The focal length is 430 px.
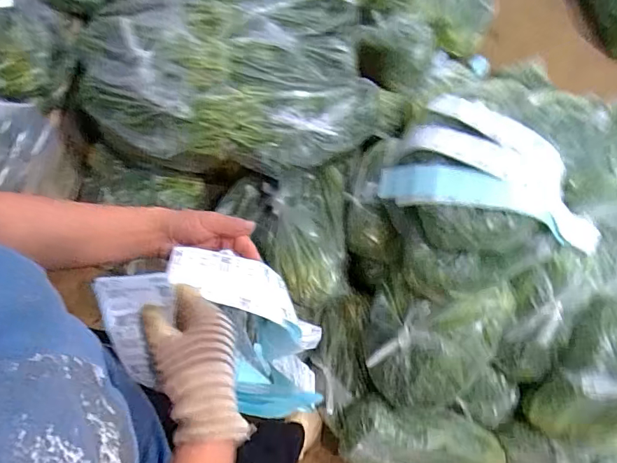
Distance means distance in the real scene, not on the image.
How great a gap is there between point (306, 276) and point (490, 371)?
0.526m

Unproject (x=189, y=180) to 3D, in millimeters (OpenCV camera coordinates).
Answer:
(-366, -159, 1312)

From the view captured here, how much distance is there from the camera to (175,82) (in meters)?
0.994

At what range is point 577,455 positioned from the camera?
108.8 cm

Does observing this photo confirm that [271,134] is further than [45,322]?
Yes

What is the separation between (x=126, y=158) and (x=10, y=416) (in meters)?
1.192

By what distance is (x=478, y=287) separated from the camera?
97.9 centimetres

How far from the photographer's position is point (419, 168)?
0.989 meters

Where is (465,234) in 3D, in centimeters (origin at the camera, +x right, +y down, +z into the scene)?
(33.9, 0.7, 91.9)

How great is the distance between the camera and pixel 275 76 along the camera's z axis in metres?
1.075

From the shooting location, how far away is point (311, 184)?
117.7 centimetres

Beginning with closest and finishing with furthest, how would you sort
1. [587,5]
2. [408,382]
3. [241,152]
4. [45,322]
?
[45,322], [408,382], [241,152], [587,5]

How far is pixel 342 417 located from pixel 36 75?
1.146 metres

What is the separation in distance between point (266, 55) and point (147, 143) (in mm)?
379

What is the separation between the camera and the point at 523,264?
93.9cm

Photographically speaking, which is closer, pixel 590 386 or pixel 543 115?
pixel 590 386

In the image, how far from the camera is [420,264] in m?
0.998

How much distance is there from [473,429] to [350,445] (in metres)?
0.330

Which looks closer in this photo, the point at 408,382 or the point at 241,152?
the point at 408,382

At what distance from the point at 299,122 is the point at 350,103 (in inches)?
5.68

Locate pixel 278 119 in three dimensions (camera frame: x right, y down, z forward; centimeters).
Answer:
(-7.6, -27.7, 105.7)

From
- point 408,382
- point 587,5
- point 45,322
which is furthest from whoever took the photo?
point 587,5

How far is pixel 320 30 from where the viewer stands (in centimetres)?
111.1
